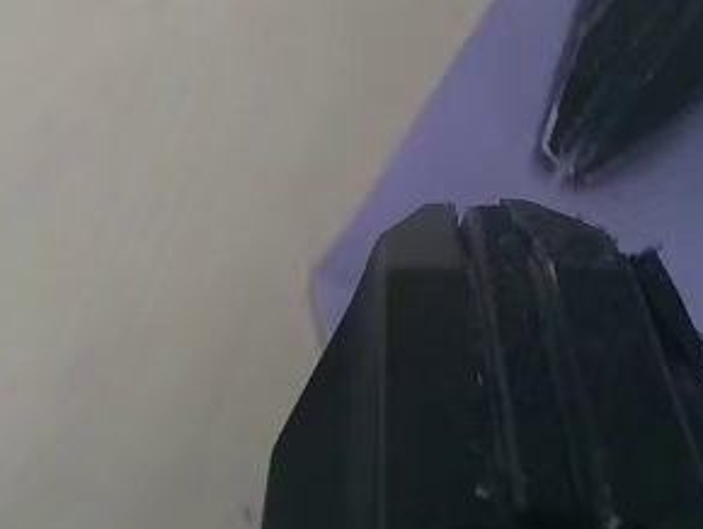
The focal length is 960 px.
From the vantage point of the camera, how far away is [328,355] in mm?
75

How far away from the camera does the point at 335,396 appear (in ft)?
0.226

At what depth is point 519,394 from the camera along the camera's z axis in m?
0.063

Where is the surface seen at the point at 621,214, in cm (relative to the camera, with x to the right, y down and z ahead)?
(3.7, -0.7, 13.0)

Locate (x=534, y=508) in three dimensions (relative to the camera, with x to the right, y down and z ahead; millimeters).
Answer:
(11, 14, 58)

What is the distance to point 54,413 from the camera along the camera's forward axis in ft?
0.432

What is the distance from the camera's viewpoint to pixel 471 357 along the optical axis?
6.5 cm

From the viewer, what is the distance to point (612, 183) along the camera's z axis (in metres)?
0.132

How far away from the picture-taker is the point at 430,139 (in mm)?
141

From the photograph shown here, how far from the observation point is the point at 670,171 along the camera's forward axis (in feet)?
0.432

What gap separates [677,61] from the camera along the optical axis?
0.122 metres
